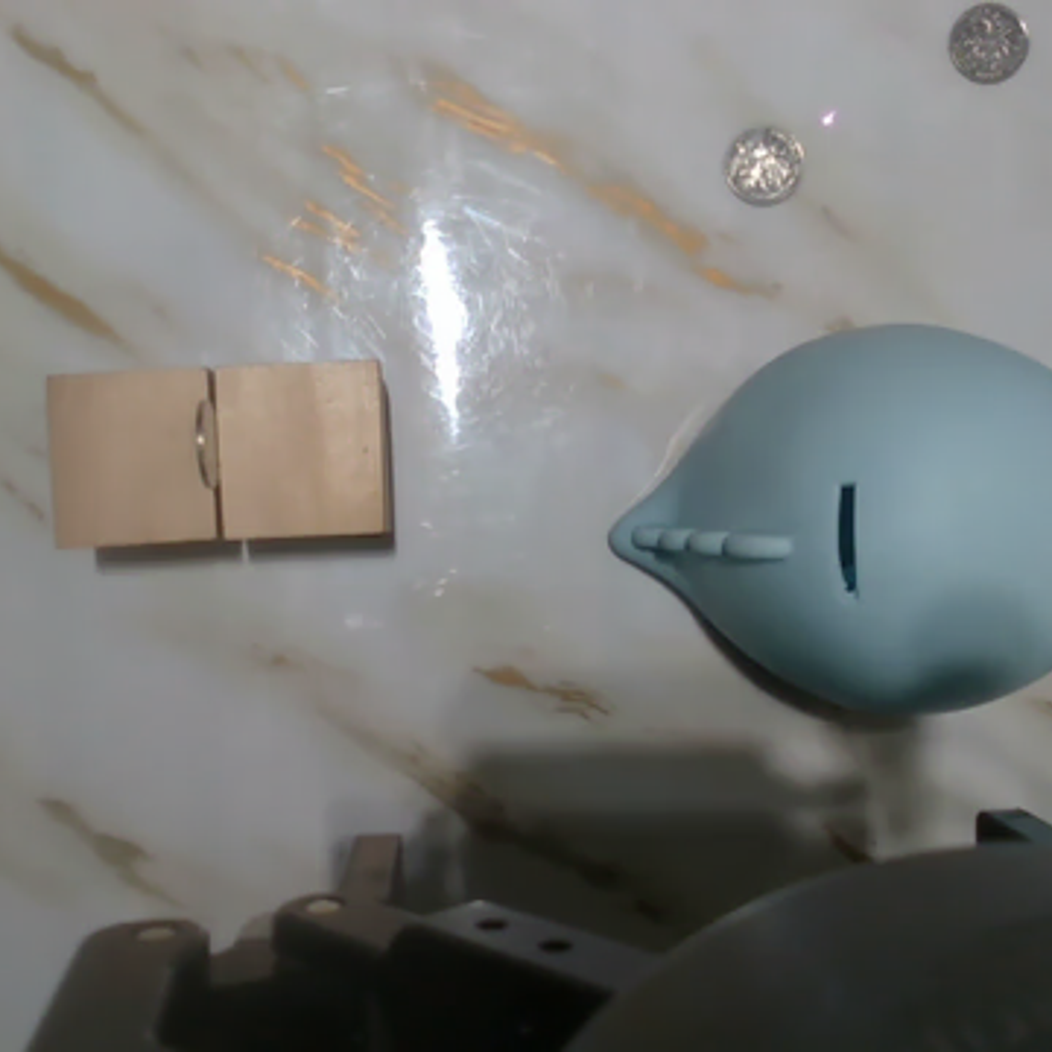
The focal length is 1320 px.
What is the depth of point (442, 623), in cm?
42.7
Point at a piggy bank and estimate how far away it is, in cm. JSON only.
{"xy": [883, 521], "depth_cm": 31.9}
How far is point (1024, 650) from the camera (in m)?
0.33
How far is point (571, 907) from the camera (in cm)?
43.1
